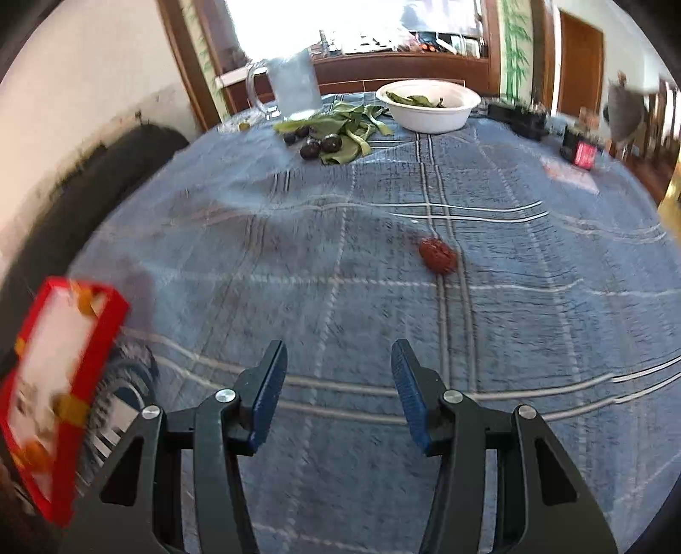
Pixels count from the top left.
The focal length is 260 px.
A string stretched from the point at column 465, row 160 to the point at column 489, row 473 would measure 0.283m.
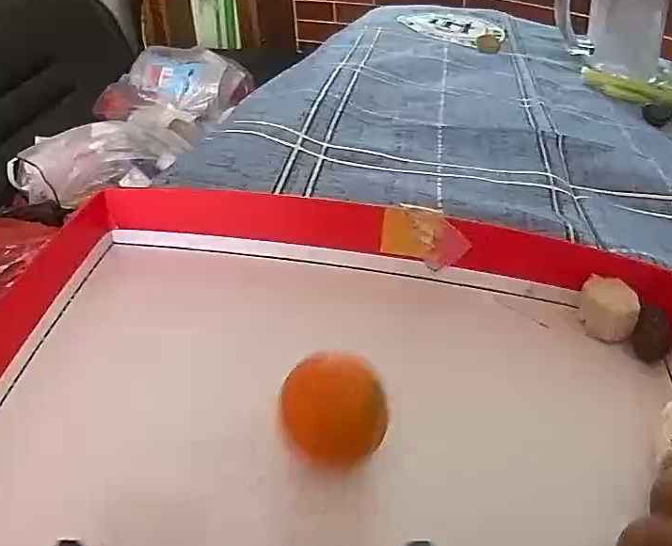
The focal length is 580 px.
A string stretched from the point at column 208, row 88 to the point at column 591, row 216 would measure 0.773m.
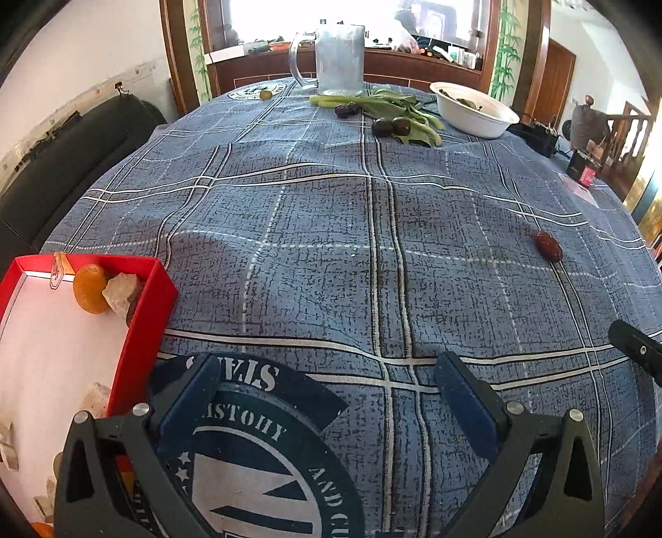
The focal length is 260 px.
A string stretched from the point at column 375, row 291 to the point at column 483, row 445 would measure 0.092m.
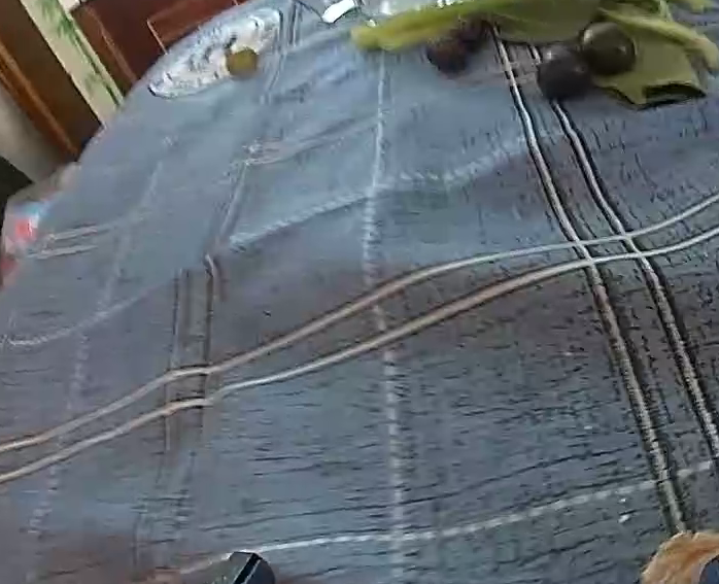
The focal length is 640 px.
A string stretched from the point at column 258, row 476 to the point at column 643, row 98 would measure 0.207m.
